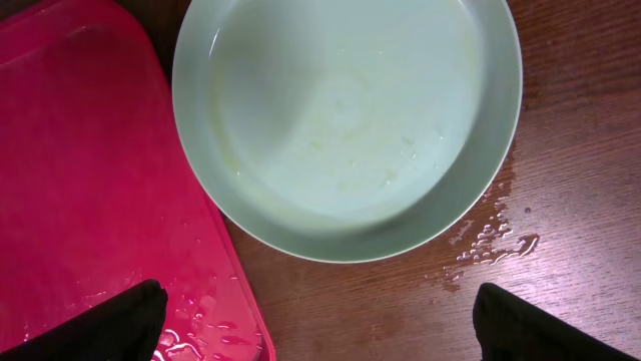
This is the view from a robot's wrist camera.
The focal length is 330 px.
The spot at (79, 15) from the spot at (264, 228), distance in cm?
Answer: Roughly 18.5 cm
quick q: the spot at (116, 160) farther from cam than the spot at (528, 81)?
Answer: Yep
How much distance separates the camera from the spot at (79, 15) in cm?
Answer: Roughly 21.2 cm
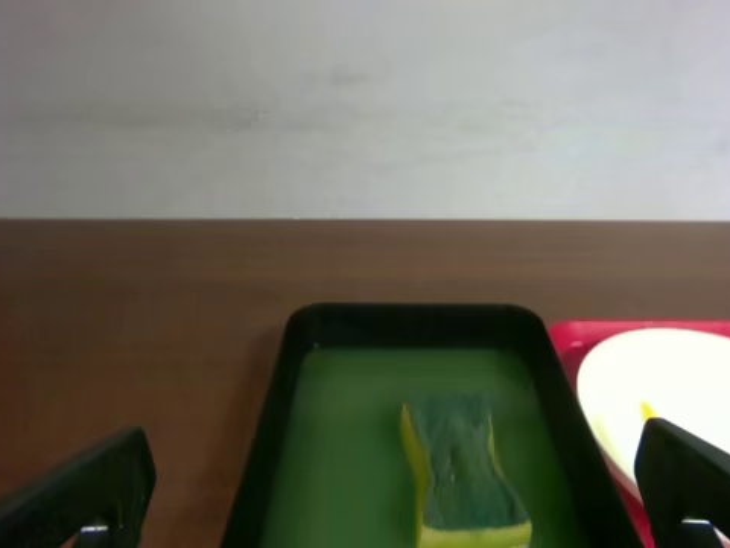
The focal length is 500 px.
The spot at (729, 177) from the spot at (133, 108), distance in cm?
Answer: Roughly 72.3 cm
quick q: the spot at (698, 303) farther from cam than the spot at (323, 405)?
Answer: Yep
How much distance separates the camera from the spot at (133, 108) in cm?
Answer: Roughly 58.4 cm
